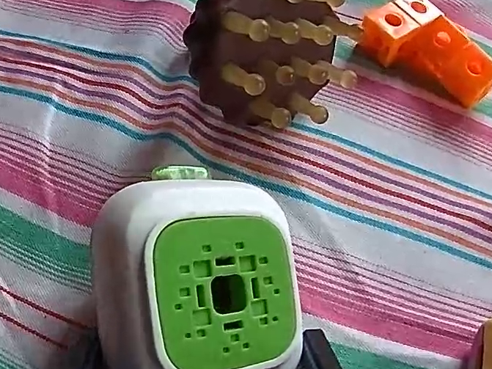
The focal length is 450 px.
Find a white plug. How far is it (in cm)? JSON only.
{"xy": [192, 261], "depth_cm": 9.6}
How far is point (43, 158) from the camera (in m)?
0.156
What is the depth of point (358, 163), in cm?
16.1
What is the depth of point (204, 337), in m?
0.094
